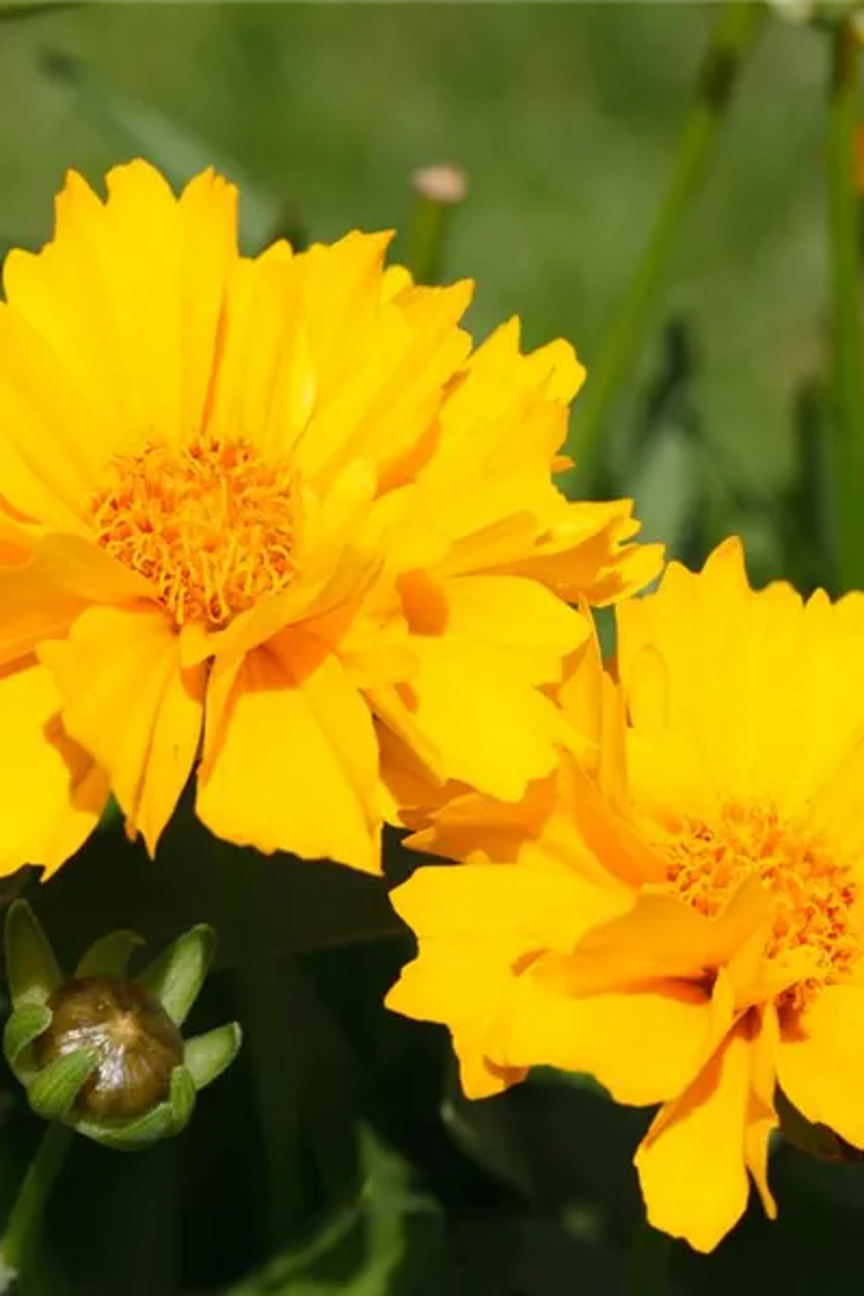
Please tell me the depth of the orange flower center at x=785, y=882 as seen from the camera. I need it in m.
=> The camera sees the orange flower center at x=785, y=882 at a depth of 0.263 metres.
Distance of the flower disc floret at x=199, y=525 from the lens, in m?
=> The z-distance from the camera to the flower disc floret at x=199, y=525 is 0.266 metres.
Distance from camera to the surface at x=106, y=327: does it exceed 0.6 metres?
=> nope
Where along the depth axis is the yellow petal at x=130, y=709, counting from the camera, in m?
=> Looking through the camera, the yellow petal at x=130, y=709 is about 0.244 metres away.
